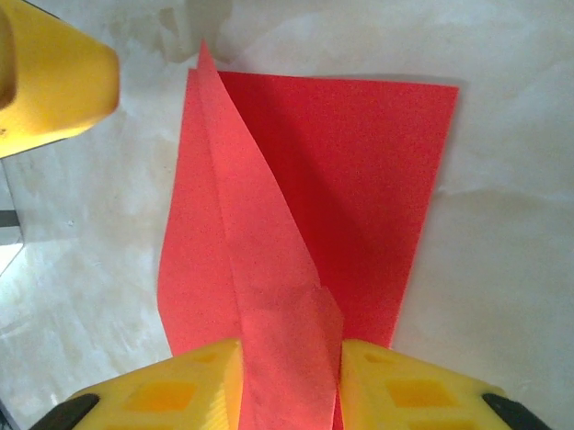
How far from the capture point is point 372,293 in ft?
0.321

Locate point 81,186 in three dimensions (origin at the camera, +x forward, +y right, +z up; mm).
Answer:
(187, -106, 15)

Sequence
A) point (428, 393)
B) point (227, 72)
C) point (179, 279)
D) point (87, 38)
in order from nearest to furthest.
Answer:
point (428, 393), point (87, 38), point (227, 72), point (179, 279)

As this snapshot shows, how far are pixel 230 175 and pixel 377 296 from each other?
59mm

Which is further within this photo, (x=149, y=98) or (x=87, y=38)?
(x=149, y=98)

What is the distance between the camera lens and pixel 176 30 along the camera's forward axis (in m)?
0.138

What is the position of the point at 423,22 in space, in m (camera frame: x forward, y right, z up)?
(0.087, 0.033, 0.046)

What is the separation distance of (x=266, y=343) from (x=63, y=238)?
15.3 cm

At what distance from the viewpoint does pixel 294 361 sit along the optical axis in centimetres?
10.3

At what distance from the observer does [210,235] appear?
5.24 inches

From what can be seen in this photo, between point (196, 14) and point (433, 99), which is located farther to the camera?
point (196, 14)

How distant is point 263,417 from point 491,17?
0.126 m

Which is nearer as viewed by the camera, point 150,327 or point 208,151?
point 208,151

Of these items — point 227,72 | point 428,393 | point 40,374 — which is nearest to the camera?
point 428,393

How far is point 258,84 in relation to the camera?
0.381ft

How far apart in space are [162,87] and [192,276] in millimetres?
76

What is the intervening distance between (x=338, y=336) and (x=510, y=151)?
6.0 cm

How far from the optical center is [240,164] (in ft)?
0.378

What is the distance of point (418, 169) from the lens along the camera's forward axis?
89 mm

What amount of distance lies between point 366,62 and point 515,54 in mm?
34

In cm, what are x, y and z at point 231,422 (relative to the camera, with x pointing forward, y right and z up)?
(7.9, -1.2, -4.6)

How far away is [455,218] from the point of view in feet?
0.279

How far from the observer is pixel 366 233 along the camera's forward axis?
0.098 m
